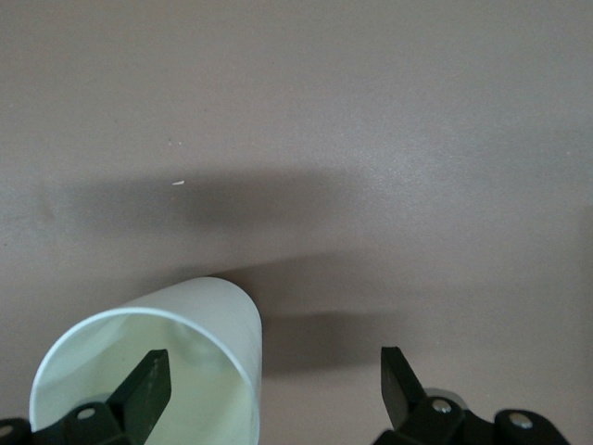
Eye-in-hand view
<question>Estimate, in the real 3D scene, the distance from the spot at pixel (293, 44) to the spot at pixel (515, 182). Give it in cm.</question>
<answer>13.4cm</answer>
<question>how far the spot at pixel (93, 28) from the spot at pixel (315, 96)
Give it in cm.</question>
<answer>12.2cm</answer>
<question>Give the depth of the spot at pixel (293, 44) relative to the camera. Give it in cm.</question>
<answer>18.2cm</answer>
